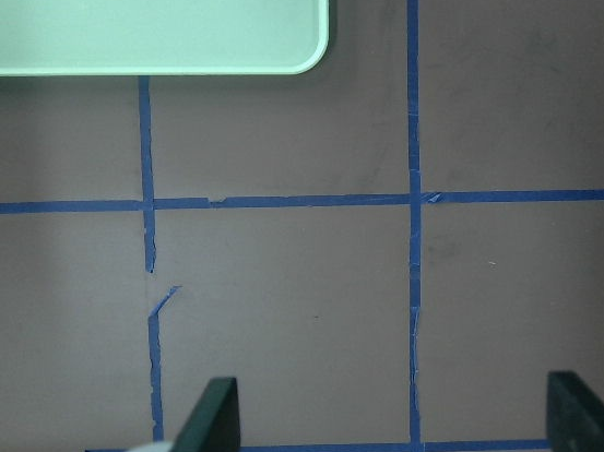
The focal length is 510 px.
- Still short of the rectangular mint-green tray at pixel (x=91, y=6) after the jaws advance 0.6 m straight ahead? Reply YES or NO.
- NO
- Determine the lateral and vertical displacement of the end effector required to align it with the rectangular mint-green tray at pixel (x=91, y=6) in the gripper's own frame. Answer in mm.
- 243 mm left, then 201 mm up
